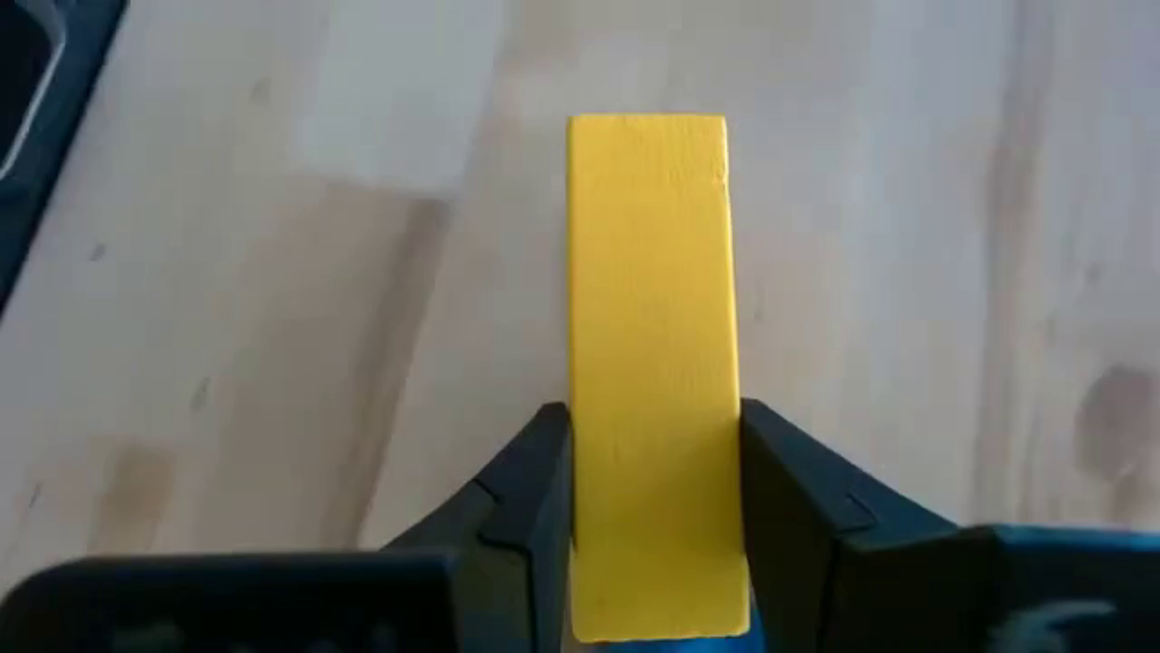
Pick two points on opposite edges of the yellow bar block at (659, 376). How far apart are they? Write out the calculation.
True size ≈ 2.8 cm
Endpoints: (571, 378), (736, 376)
Size in pixels = √((736 − 571)² + (378 − 376)²) = 165 px
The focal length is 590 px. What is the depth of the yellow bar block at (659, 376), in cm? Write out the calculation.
Distance from the camera = focal length × true size ÷ size in pixels = 590 × 2.8 ÷ 165 = 10.0 cm
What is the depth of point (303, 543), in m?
0.123
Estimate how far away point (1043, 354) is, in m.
0.129
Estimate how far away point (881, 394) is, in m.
0.128
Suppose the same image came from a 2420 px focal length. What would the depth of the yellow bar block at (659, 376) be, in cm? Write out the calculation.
Distance from the camera = focal length × true size ÷ size in pixels = 2420 × 2.8 ÷ 165 = 41.1 cm
